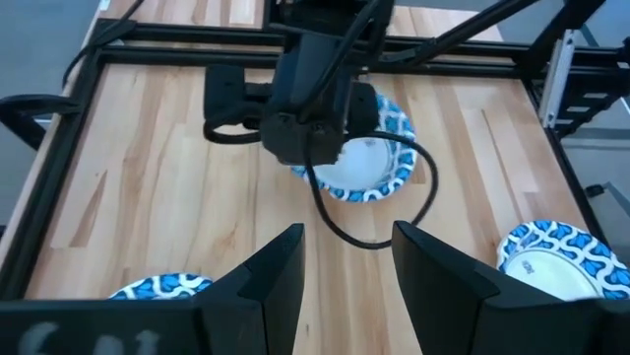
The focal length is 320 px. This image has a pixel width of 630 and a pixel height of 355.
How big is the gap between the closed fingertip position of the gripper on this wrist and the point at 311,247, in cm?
30.4

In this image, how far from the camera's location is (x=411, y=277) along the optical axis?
8.7 cm

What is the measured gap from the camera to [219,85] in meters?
0.301

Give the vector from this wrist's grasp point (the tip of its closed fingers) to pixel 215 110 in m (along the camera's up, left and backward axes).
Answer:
(0.082, 0.103, -0.176)

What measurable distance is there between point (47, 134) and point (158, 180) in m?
0.166

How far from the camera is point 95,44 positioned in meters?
0.500

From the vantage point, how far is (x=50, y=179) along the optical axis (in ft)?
1.313

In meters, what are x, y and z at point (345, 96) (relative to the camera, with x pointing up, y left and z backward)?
(0.057, -0.018, -0.215)

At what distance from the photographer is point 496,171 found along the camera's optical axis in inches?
19.26

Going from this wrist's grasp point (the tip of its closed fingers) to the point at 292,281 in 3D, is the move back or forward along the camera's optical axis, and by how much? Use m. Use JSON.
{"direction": "back", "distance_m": 0.030}

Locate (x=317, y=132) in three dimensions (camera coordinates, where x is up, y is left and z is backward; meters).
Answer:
(0.032, 0.001, -0.212)

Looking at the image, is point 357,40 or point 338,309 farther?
point 338,309

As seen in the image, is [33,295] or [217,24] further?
[217,24]

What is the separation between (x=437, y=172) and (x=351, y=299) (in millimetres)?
227

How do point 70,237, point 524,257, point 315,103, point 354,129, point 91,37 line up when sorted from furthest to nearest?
point 91,37 → point 524,257 → point 70,237 → point 354,129 → point 315,103

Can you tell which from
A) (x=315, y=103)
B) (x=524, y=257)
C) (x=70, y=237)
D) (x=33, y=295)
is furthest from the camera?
(x=524, y=257)

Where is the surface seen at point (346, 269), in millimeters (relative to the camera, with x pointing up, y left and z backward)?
(-110, -34, -397)

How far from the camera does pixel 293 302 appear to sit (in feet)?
0.271

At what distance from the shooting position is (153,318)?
3.5 cm

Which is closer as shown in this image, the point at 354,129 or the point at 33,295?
the point at 354,129

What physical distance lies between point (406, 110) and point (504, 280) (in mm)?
494

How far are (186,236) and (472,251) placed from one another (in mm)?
372

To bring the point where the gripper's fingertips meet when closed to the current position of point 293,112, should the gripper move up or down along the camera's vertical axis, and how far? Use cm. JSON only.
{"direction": "up", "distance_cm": 6.2}

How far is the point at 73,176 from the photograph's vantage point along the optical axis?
16.45 inches

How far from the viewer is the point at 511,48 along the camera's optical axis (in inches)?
23.18

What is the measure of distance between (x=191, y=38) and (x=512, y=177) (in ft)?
1.867

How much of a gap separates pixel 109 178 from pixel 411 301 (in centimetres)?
45.2
